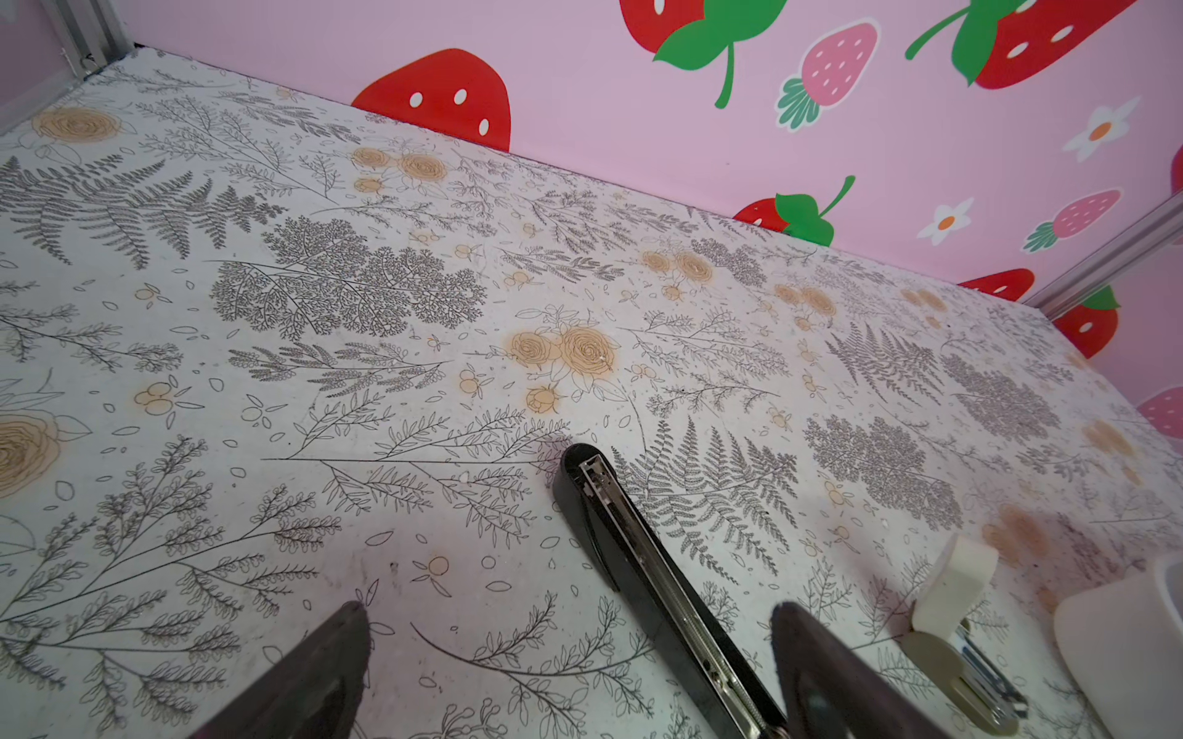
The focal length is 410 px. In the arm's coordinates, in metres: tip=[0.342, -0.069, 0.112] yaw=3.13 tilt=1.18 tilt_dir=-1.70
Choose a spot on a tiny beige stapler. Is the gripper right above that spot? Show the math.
Tiny beige stapler: at (954, 595)
Where the gripper would land: (504, 686)
Offset right in the image ≈ 0.209 m
Offset up in the image ≈ 0.032 m
Image right, in the arm's axes = (cos(yaw), sin(yaw)) = (cos(3.13), sin(3.13)) = (-1.000, 0.012)
Image up, in the arm's axes = (-sin(yaw), cos(yaw)) = (-0.012, -1.000)
Move = offset right · image right + offset up · image up = 0.209 · (-1.000, 0.012) + 0.032 · (-0.012, -1.000) = (-0.209, -0.029) m
Goal = tip + move = (0.342, -0.069) + (-0.209, -0.029) = (0.133, -0.098) m
Length of the move = √((-0.209)² + (-0.029)²) = 0.211 m
Lined up (within 0.02 m)? 0.211 ≥ 0.02, so no
